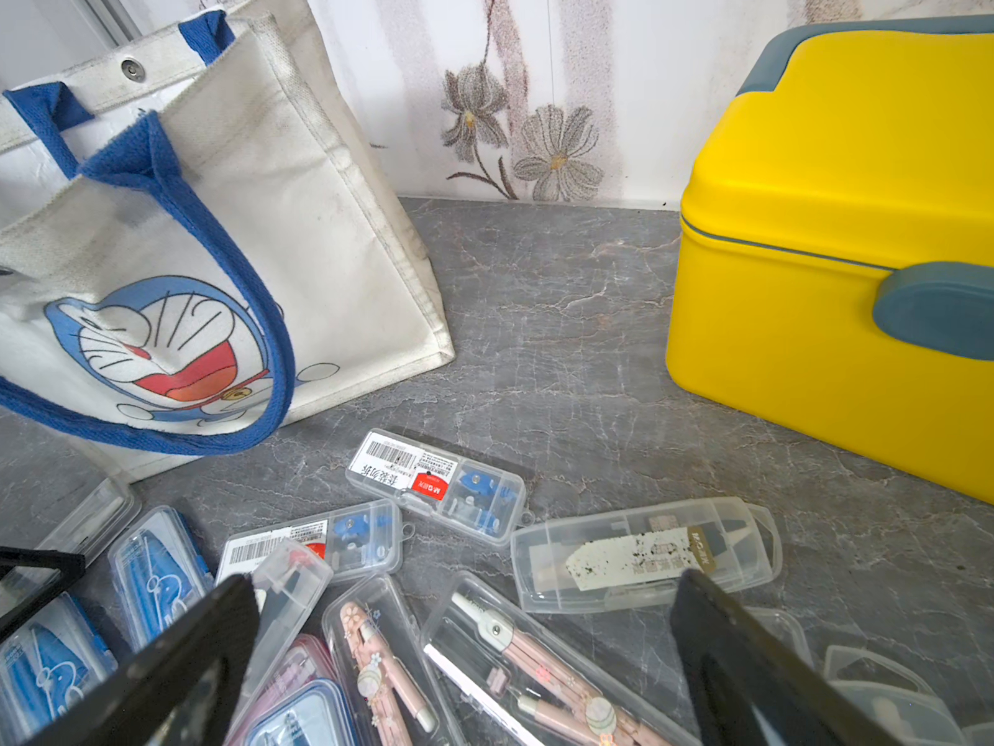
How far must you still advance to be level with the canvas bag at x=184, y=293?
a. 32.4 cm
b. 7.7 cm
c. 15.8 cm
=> c
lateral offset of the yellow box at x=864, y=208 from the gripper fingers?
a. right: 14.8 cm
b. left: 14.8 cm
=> a
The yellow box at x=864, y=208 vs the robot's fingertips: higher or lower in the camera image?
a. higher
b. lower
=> a
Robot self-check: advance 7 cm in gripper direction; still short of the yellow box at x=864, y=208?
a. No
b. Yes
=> b
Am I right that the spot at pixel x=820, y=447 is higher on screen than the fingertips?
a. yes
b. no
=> a
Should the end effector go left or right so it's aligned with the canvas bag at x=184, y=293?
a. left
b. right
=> a
